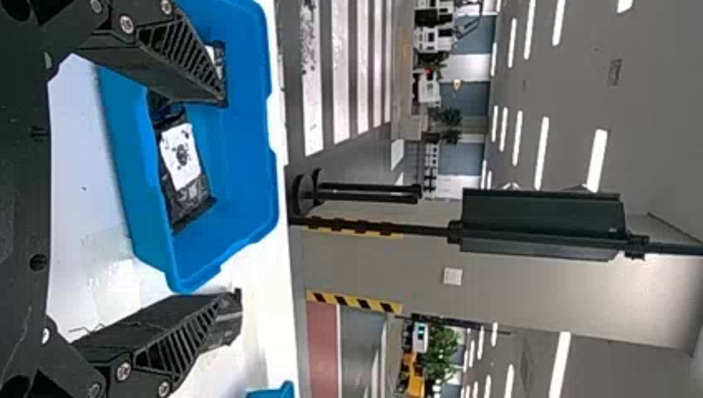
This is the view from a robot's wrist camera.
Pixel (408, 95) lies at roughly 7.33 m from the camera.
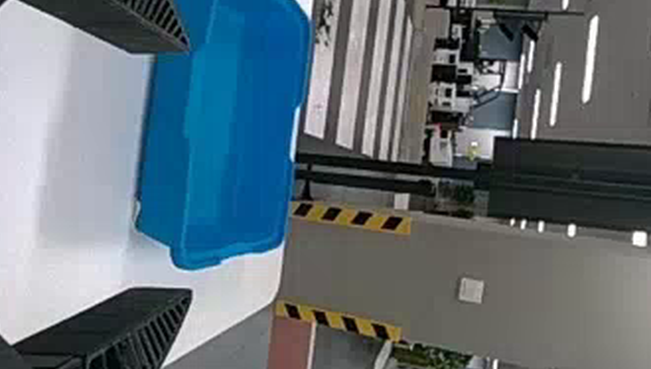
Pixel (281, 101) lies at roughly 0.60 m from the camera.
